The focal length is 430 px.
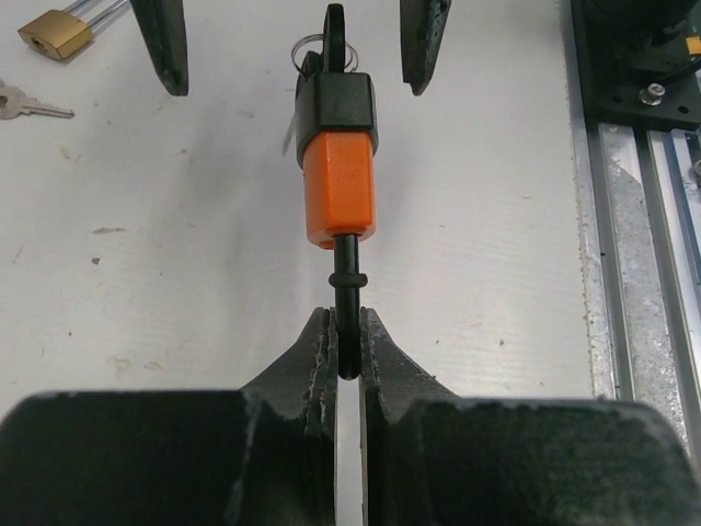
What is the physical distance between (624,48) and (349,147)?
10.32 inches

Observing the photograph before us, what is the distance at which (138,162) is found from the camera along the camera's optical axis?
0.225 m

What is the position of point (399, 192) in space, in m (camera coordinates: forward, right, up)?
(0.226, 0.025, 0.039)

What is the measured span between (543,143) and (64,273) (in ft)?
0.852

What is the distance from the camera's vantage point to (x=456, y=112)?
25.3 centimetres

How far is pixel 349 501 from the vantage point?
162 millimetres

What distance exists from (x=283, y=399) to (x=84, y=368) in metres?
0.147

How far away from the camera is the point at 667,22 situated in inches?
10.53

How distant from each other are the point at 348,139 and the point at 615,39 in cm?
26.6

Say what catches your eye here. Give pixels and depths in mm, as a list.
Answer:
- orange padlock [337, 186]: 110 mm
- brass padlock [55, 33]: 247 mm
- matte white table [165, 275]: 198 mm

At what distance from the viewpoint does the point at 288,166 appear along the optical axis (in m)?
0.229

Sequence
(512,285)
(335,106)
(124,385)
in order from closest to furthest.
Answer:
(335,106) → (124,385) → (512,285)

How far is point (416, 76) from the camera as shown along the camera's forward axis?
11.7cm

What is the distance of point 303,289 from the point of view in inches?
7.83

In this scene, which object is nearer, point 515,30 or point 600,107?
point 600,107

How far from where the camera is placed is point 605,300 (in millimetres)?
208

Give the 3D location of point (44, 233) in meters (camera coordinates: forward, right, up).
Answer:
(0.204, -0.148, 0.016)

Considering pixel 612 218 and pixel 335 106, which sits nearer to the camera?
pixel 335 106
